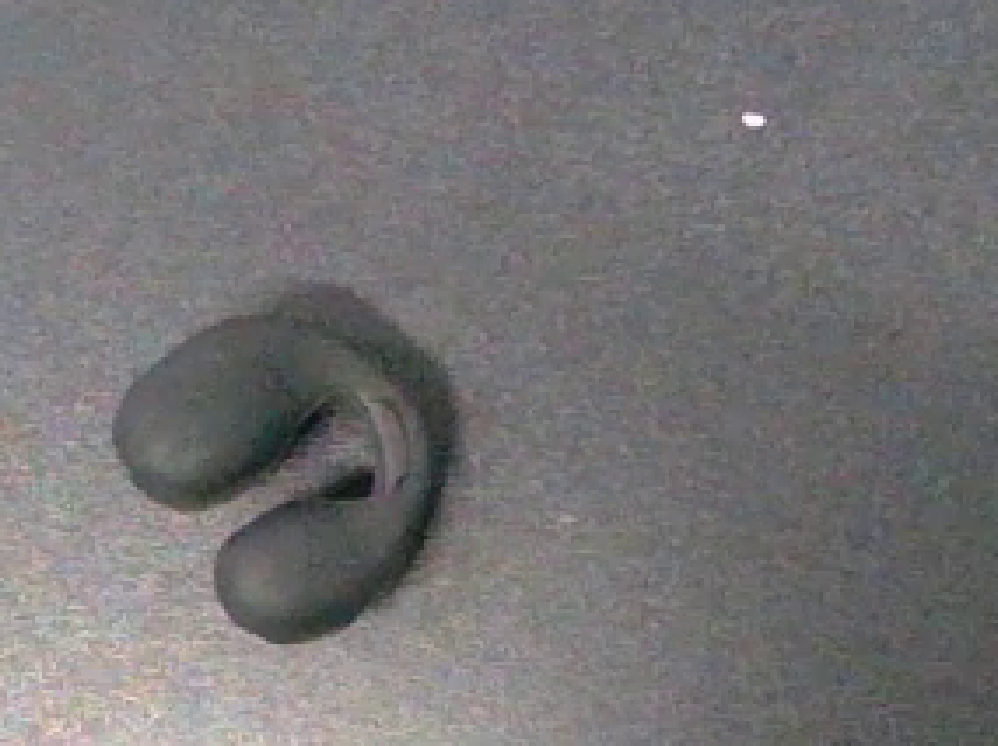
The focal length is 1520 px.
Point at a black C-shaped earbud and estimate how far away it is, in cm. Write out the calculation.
Pixel: (264, 373)
Opposite edges: (200, 335), (384, 591)
Apparent size = √((384 - 200)² + (591 - 335)²) = 315 px
Real size ≈ 2.5 cm
Depth = focal length · real size / apparent size = 1520 · 2.5 / 315 = 12.1 cm
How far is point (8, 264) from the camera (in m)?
0.141
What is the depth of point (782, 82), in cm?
12.1
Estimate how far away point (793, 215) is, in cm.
12.0
